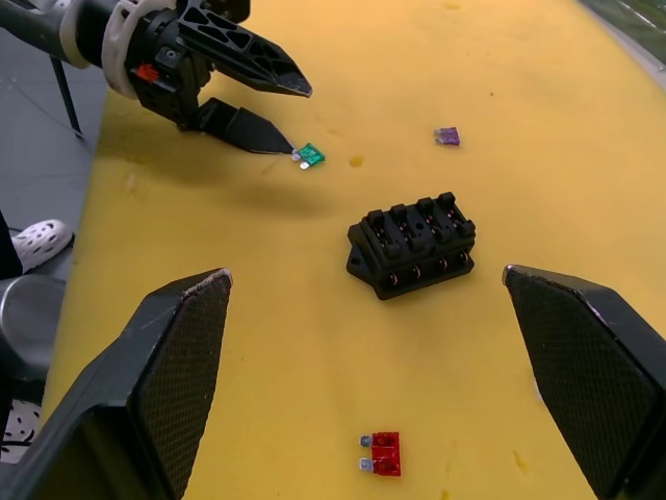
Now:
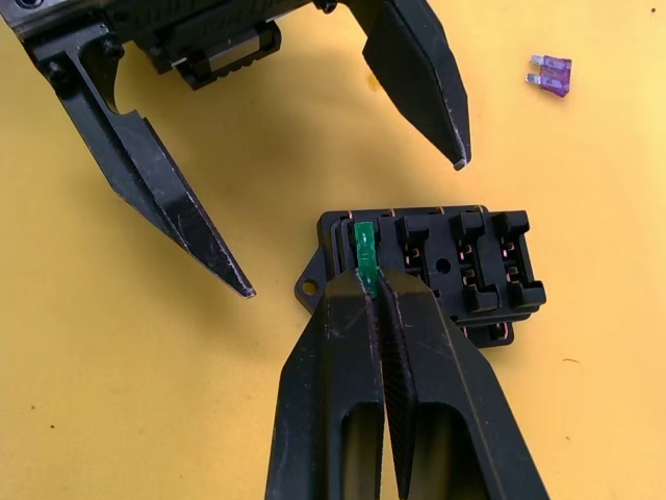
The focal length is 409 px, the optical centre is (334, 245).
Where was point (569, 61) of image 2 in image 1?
[455, 128]
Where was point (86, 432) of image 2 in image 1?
[259, 352]
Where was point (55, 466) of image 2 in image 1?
[248, 371]
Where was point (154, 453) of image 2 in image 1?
[298, 356]
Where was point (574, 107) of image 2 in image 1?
[466, 148]
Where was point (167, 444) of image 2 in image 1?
[304, 350]
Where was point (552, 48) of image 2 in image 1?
[443, 124]
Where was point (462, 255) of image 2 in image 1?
[429, 222]
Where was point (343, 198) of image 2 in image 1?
[358, 217]
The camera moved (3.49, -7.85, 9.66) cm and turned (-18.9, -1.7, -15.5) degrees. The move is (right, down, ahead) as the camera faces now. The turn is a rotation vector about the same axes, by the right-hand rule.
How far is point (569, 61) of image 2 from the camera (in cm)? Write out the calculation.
In image 1: (455, 128)
Lens distortion: small
Without the rotation = (455, 128) rotated by (18.9, 1.7, 15.5) degrees = (540, 8)
Disparity in y = 8 - 61 = -53 px
Pixels from centre = 8 - 245 = -237 px
Depth = (focal length · move down - pixels from centre · move ahead) / disparity = (409 · (-7.85) - (-237) · 9.66) / (-53) = (-3210.65 - (-2289.42)) / (-53) = -921.23 / (-53) = 17.4 cm
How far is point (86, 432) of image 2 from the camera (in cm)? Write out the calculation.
In image 1: (259, 352)
Lens distortion: small
Without the rotation = (259, 352) rotated by (18.9, 1.7, 15.5) degrees = (266, 195)
Disparity in y = 195 - 432 = -237 px
Pixels from centre = 195 - 245 = -50 px
Depth = (focal length · move down - pixels from centre · move ahead) / disparity = (409 · (-7.85) - (-50) · 9.66) / (-237) = (-3210.65 - (-483)) / (-237) = -2727.65 / (-237) = 11.5 cm
